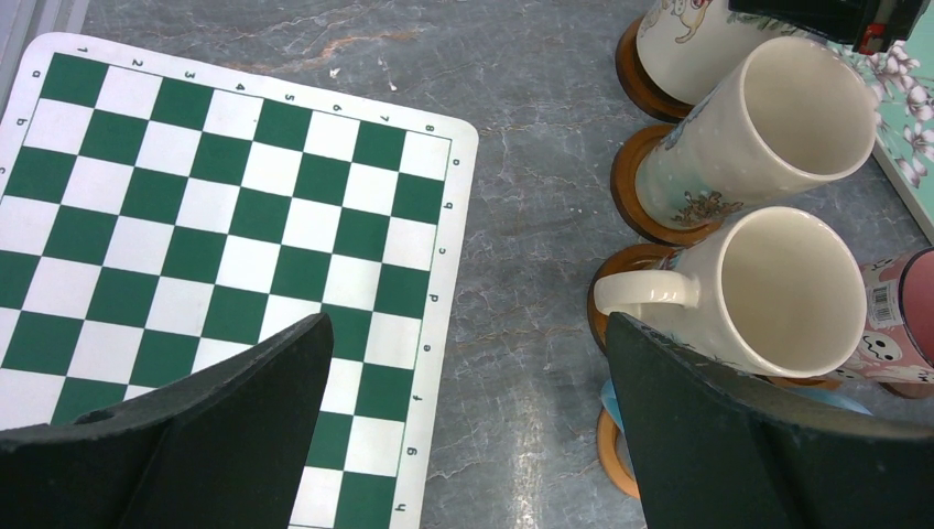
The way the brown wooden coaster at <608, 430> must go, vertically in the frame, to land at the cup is up.
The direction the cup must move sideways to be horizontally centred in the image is left.
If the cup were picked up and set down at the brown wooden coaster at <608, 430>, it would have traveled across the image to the left.
